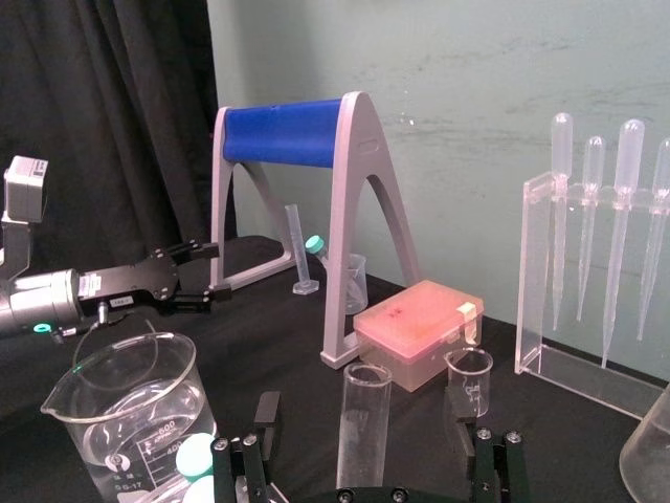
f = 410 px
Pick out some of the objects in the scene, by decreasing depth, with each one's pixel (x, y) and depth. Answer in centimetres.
clear plastic beaker: [356, 298], 54.0 cm
clear acrylic pipette rack: [567, 356], 40.8 cm
pink plastic box: [409, 333], 39.7 cm
clear plastic beaker: [469, 368], 37.2 cm
plastic transfer pipette: [561, 124], 31.0 cm
plastic transfer pipette: [595, 148], 30.5 cm
plastic transfer pipette: [631, 133], 28.3 cm
clear plastic beaker: [143, 467], 26.3 cm
tube with green cap: [194, 457], 19.4 cm

